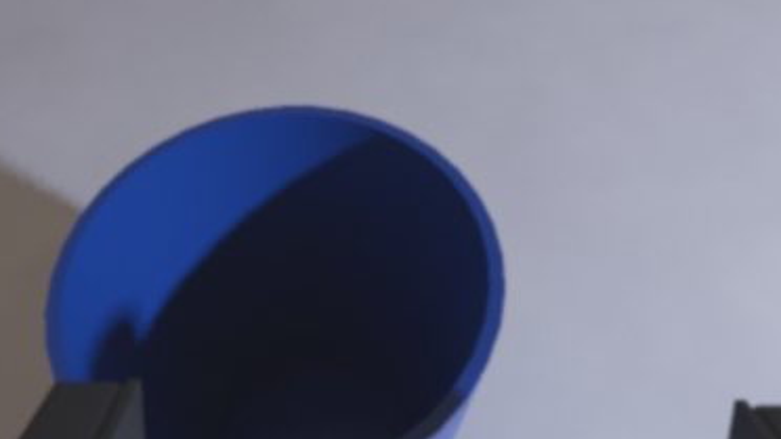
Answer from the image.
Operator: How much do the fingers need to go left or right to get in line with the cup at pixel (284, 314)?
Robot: Looks like 3.3 cm to the left.
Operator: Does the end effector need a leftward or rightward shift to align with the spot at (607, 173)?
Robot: Right, that's it.
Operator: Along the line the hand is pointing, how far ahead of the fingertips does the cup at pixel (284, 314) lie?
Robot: The cup at pixel (284, 314) is 11.3 cm ahead.
